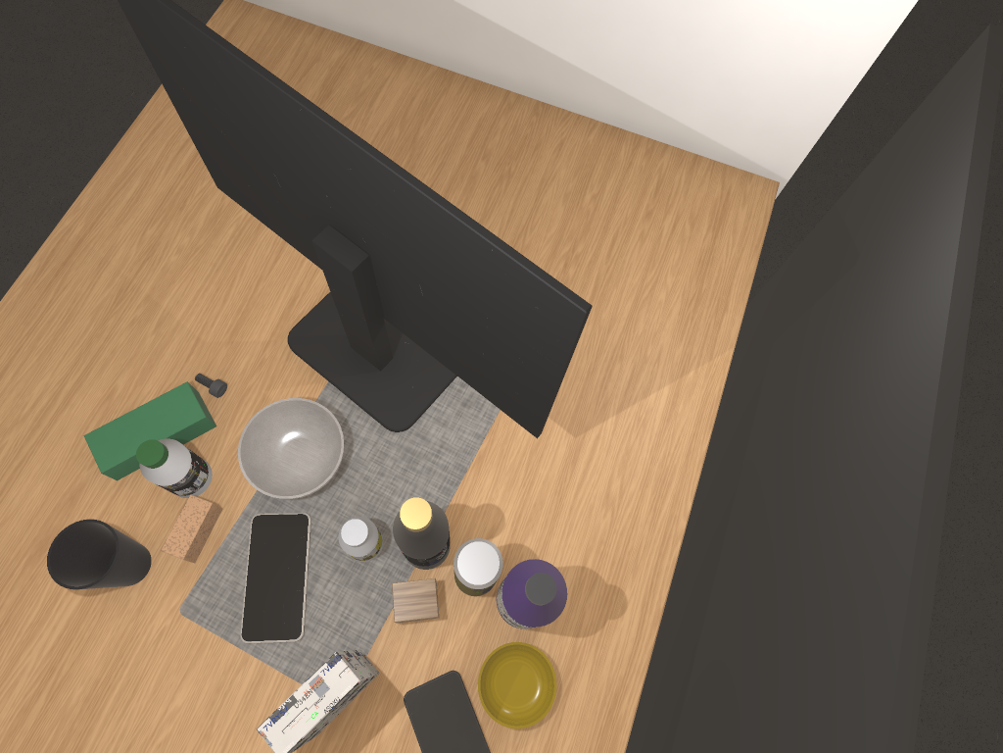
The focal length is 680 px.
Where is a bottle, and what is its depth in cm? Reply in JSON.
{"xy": [360, 539], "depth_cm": 76.8}
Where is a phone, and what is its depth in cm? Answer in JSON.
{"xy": [276, 578], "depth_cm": 83.0}
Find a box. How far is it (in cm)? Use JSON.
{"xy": [192, 528], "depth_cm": 81.4}
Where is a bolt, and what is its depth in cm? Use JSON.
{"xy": [213, 385], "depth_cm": 89.9}
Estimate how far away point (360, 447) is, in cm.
90.3
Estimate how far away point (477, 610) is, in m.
0.839
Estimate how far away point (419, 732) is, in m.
0.780
